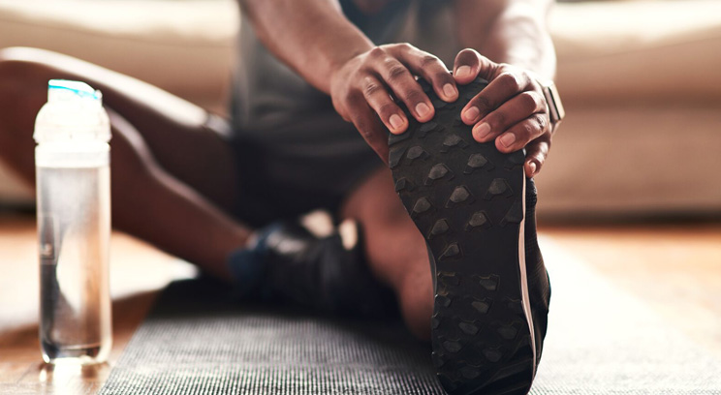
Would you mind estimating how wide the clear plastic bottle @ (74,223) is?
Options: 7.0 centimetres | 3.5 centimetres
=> 7.0 centimetres
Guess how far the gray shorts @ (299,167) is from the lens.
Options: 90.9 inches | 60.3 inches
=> 60.3 inches
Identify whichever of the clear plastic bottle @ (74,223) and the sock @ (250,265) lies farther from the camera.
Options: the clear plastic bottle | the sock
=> the sock
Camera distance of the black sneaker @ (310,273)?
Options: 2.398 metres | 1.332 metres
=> 1.332 metres
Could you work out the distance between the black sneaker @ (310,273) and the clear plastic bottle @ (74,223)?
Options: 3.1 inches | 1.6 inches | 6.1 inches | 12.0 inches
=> 12.0 inches
